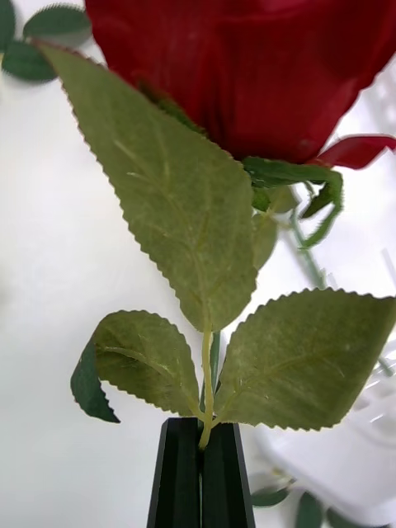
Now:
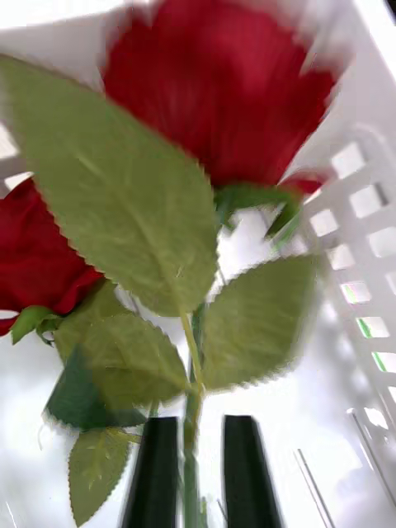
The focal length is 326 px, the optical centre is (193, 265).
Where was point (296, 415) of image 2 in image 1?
[383, 229]
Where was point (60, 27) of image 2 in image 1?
out of view
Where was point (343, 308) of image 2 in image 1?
out of view
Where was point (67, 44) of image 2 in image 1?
out of view
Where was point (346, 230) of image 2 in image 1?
out of view
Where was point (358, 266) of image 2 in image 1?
out of view
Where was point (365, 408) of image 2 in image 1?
out of view
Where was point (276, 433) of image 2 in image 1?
[369, 240]
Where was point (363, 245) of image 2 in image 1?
out of view
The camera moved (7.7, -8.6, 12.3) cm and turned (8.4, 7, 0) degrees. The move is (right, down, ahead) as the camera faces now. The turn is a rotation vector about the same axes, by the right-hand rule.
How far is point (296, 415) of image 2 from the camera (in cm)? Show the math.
In image 1: (383, 229)
Lens distortion: small
With the camera's turn undone = (383, 229) rotated by (-8.4, -7, 0) degrees = (332, 278)
Disparity in y = 278 - 415 = -137 px
Pixels from centre = 278 - 265 = 13 px
Depth = (focal length * move down - pixels from centre * move ahead) / disparity = (326 * (-8.6) - 13 * 12.3) / (-137) = (-2803.6 - 159.9) / (-137) = -2963.5 / (-137) = 21.6 cm
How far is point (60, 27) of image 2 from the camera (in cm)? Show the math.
In image 1: out of view, so can't triangulate
Depth ~ 11.1 cm
